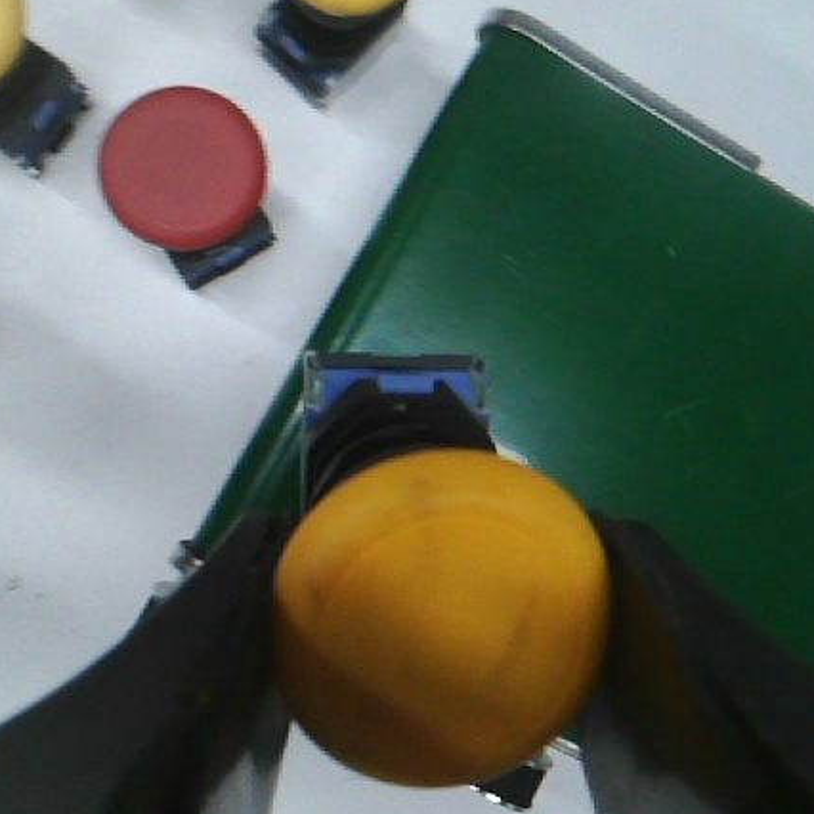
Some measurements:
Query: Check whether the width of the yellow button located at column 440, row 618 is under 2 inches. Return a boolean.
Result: True
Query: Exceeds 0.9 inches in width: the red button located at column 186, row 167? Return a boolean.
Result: True
